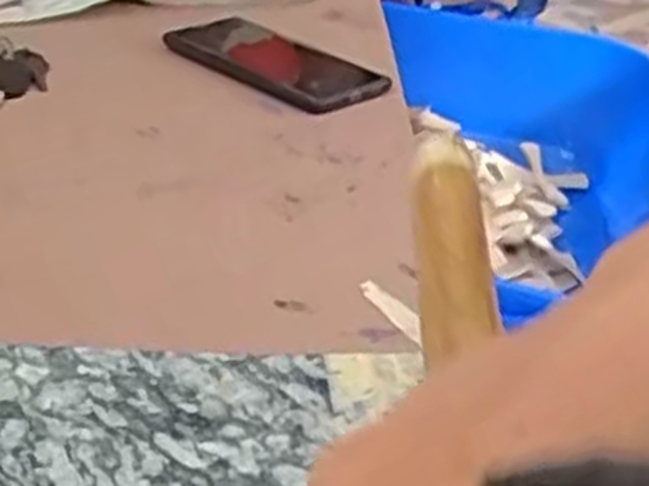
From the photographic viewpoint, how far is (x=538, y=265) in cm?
136.4

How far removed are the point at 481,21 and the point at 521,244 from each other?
0.410 metres

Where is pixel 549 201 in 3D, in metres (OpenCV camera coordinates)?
(0.292, -0.055, 1.436)

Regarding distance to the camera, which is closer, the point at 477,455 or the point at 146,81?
the point at 477,455

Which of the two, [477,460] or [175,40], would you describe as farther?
[175,40]

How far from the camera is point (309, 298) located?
0.486m

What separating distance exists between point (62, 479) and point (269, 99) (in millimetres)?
410

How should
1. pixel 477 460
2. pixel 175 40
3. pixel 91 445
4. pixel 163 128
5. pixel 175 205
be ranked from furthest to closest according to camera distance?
1. pixel 175 40
2. pixel 163 128
3. pixel 175 205
4. pixel 91 445
5. pixel 477 460

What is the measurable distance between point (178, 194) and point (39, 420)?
24.1 cm

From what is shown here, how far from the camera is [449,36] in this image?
5.093ft

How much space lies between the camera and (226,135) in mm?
641

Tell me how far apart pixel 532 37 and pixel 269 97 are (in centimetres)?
100.1

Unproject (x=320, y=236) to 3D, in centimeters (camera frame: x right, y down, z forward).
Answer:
(-0.3, -0.4, 54.1)

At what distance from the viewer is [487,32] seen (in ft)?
5.204

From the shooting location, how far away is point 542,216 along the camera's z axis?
140.4cm

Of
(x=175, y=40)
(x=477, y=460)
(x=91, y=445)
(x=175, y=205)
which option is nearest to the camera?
(x=477, y=460)

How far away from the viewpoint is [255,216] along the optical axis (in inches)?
21.82

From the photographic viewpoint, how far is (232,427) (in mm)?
350

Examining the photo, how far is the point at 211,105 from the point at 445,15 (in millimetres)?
966

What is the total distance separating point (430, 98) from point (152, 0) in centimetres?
71.6

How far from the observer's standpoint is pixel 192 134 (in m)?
0.641

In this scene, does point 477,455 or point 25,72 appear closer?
point 477,455

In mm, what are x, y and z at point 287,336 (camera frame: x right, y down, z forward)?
(-17, 41, 471)
